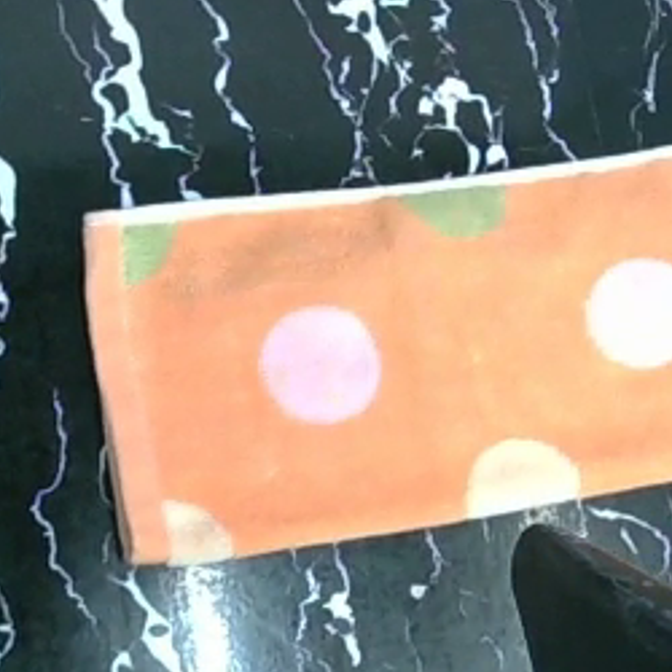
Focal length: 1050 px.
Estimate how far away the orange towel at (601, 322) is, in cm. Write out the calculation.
Physical size ≈ 13.1 cm
Edge pixels: (582, 166), (622, 489)
Size in the image = √((622 - 582)² + (489 - 166)²) = 325 px
Distance from the camera = focal length × physical size / size in the image = 1050 × 13.1 / 325 = 42.3 cm
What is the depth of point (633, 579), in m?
0.120
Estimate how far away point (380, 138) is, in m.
0.410
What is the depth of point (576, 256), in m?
0.417
